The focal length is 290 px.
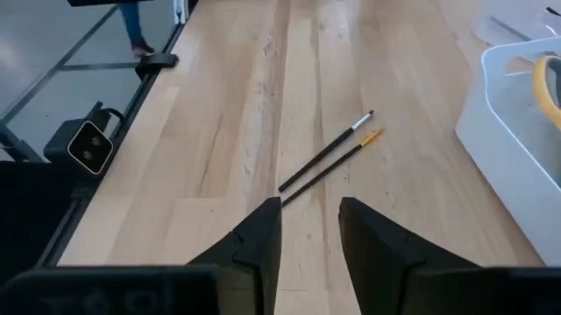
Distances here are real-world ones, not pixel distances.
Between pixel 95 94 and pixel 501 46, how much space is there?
2197mm

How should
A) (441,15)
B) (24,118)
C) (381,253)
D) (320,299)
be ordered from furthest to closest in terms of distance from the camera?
1. (24,118)
2. (441,15)
3. (320,299)
4. (381,253)

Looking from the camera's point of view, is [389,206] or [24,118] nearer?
[389,206]

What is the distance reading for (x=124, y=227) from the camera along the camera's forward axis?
0.840ft

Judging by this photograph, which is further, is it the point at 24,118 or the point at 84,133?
the point at 24,118

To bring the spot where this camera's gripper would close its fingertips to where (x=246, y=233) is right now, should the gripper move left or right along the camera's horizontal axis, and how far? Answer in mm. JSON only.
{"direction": "left", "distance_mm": 20}

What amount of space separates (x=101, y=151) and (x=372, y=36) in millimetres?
383

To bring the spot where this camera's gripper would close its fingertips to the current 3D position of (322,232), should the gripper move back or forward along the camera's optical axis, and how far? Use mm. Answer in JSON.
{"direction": "forward", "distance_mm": 126}

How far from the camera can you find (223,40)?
1.461 ft

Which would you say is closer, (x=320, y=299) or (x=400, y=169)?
(x=320, y=299)

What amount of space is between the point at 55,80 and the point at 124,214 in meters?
2.426

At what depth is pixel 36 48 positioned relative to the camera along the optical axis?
2383 mm

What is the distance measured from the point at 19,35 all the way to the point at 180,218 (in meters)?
3.443

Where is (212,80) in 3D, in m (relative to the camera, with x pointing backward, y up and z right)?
(-0.383, 0.106, -0.094)

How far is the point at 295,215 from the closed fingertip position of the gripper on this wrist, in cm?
14.2

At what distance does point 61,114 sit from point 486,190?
2.214m

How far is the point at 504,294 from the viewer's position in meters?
0.036

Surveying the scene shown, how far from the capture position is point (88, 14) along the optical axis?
2705mm

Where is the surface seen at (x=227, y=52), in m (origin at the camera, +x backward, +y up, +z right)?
(-0.423, 0.159, -0.082)

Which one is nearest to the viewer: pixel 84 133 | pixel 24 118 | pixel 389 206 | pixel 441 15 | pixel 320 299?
pixel 320 299

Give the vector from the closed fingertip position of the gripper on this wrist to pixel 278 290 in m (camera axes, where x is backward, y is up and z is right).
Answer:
(-0.102, -0.080, -0.013)

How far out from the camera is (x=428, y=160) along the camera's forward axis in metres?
0.270

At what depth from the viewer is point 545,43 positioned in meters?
0.241

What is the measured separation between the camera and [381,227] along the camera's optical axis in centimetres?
7.7

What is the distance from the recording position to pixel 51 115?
1.781 m

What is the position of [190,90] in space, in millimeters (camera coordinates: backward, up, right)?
(-375, 91, -121)

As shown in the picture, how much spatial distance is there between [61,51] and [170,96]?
2.702 meters
